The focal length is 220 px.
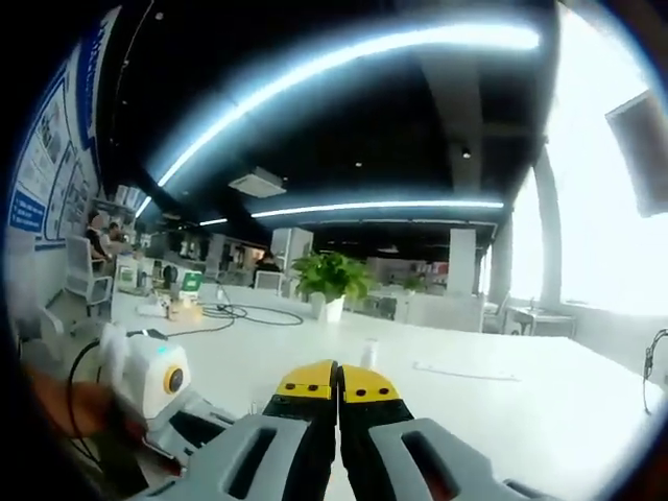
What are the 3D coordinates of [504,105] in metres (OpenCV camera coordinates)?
(1.676, -1.581, 1.418)

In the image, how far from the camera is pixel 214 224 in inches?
184.41

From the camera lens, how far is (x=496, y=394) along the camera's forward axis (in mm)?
306

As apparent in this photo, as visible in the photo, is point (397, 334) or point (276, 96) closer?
point (397, 334)

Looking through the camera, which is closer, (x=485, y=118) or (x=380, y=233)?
(x=485, y=118)

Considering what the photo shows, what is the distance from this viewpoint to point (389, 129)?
2271mm

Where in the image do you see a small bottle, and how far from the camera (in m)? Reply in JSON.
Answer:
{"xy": [367, 353], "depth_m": 0.304}

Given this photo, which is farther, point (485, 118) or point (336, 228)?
point (336, 228)

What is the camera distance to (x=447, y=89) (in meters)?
1.454

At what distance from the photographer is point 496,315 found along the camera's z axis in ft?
6.941

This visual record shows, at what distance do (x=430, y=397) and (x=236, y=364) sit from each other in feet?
1.257

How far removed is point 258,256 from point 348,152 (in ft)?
10.194

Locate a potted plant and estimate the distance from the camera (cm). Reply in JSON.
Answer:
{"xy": [329, 279], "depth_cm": 90.0}

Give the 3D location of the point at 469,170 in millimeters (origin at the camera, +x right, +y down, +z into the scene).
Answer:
(1794, -1246, 2617)

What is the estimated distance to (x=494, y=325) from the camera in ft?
6.861

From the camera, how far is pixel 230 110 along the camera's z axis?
2002 mm

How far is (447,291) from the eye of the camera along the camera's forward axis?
14.987 feet

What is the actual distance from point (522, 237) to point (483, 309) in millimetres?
2750

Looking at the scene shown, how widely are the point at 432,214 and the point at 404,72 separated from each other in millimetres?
3353
